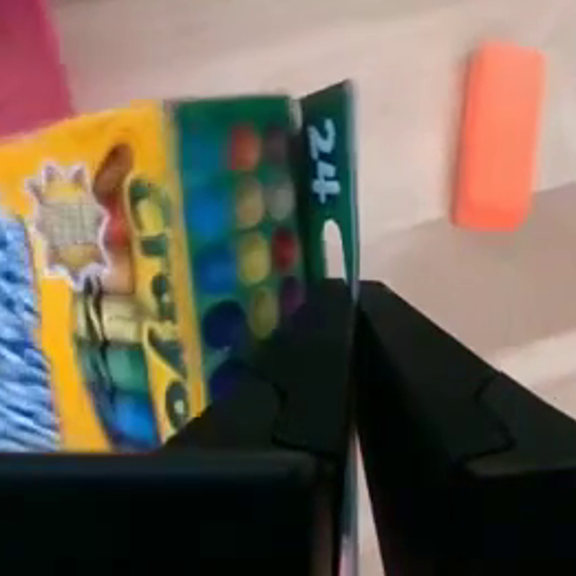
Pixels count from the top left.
**Question:** To make the centring error on the orange eraser worse, should the camera be rotated right or left?
**Answer:** left

**Question:** Would cropping away the right half of the photo leave the orange eraser in it?
**Answer:** no

**Question:** Where should a robot be, left or right of the green-and-yellow crayon box at (87,254), to push it away from the side edge of the picture it's nearest?
**Answer:** left

**Question:** Starting from the middle of the photo, should the arm slide left or right to avoid the green-and-yellow crayon box at (87,254)?
**Answer:** right

